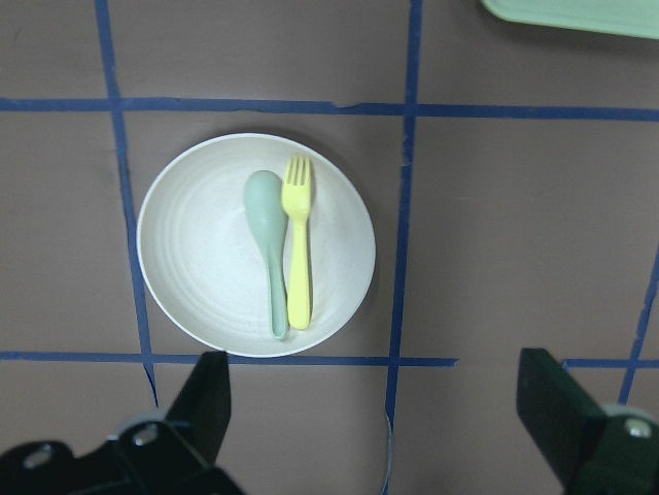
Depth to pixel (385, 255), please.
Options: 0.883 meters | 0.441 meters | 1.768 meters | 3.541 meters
0.441 meters

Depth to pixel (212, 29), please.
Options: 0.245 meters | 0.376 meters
0.376 meters

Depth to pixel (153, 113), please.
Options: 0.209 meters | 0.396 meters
0.396 meters

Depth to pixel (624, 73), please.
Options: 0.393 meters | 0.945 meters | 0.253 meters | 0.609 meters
0.393 meters

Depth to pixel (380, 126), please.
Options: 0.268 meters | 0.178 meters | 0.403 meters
0.403 meters

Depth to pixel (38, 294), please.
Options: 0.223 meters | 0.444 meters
0.444 meters

